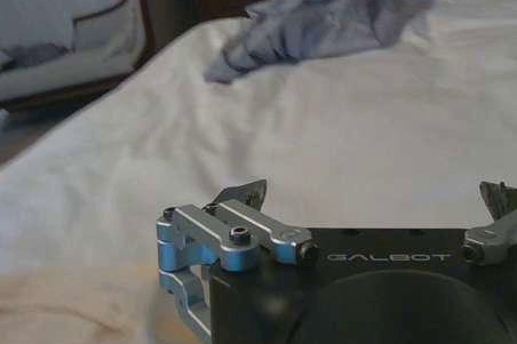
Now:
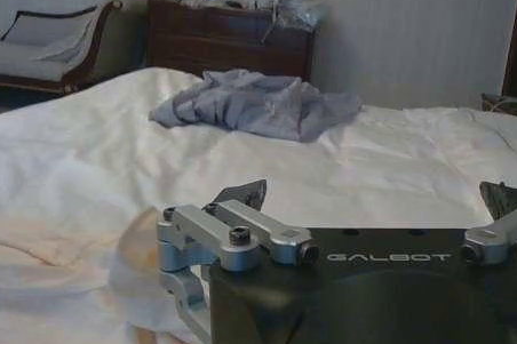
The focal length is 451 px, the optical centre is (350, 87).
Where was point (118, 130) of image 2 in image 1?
[175, 106]
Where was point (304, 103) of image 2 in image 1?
[370, 2]
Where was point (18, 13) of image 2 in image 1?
[74, 21]
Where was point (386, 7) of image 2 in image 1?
out of view
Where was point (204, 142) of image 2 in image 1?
[271, 87]
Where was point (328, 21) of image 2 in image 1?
out of view
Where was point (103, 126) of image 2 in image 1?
[159, 106]
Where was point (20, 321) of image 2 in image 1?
out of view
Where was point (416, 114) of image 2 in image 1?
out of view
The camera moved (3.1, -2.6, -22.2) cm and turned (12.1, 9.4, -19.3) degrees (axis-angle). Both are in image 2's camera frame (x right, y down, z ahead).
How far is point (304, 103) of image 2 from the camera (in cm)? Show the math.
Match in image 1: (370, 2)
Lens distortion: small
Without the rotation = (370, 2) rotated by (-12.1, -9.4, 19.3) degrees = (308, 95)
Disparity in y = 95 - 103 = -8 px, too small to triangulate
Depth ≈ 131.0 cm
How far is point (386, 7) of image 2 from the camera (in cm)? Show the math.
Match in image 1: out of view, so can't triangulate
Depth ≈ 362.1 cm
